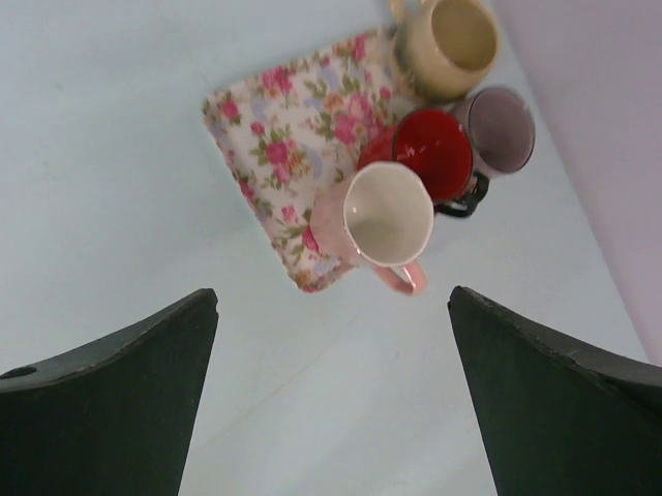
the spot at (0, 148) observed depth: 322 mm
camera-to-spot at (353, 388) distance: 427 mm
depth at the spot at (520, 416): 95 mm
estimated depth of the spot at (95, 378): 76 mm
